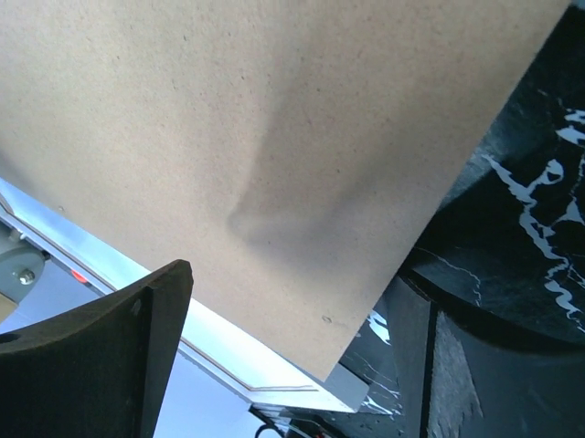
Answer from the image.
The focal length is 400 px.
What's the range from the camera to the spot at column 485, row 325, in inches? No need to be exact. 3 in.
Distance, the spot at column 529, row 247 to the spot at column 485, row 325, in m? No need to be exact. I'd say 0.04 m.
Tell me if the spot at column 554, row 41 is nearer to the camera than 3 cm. no
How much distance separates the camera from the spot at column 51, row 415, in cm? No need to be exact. Depth: 7 cm.
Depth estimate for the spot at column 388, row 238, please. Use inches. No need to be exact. Its depth is about 5 in.
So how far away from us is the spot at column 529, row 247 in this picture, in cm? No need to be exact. Approximately 11 cm.
